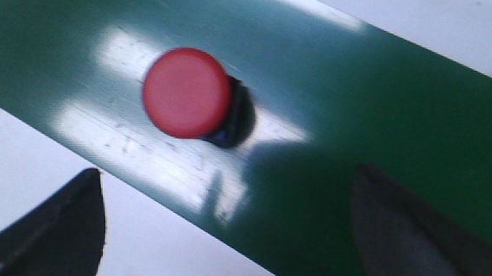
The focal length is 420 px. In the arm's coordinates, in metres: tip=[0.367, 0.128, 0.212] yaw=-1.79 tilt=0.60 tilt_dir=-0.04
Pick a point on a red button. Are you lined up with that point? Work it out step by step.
Red button: pixel (186, 86)
Spot straight below the gripper: (264, 190)
Error right in the picture ≈ -0.022 m
Error up in the picture ≈ 0.040 m
Picture right, in the arm's axes = (cos(yaw), sin(yaw)) = (cos(-1.79), sin(-1.79)) = (-0.217, -0.976)
Picture up, in the arm's axes = (-sin(yaw), cos(yaw)) = (0.976, -0.217)
Move = error right × picture right + error up × picture up = -0.022 × (-0.217, -0.976) + 0.040 × (0.976, -0.217) = (0.044, 0.013) m
Goal = tip + move = (0.367, 0.128) + (0.044, 0.013) = (0.411, 0.141) m
Distance to move = √(0.044² + 0.013²) = 0.046 m
Lined up (within 0.02 m)? 0.046 ≥ 0.02, so no
